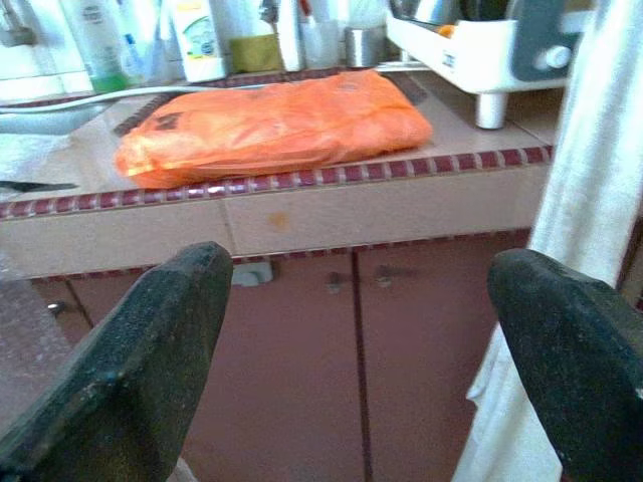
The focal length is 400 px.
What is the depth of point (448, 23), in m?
0.572
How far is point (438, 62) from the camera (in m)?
0.424
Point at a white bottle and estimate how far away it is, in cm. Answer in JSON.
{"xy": [197, 38], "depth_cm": 72.7}
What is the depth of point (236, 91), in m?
0.444
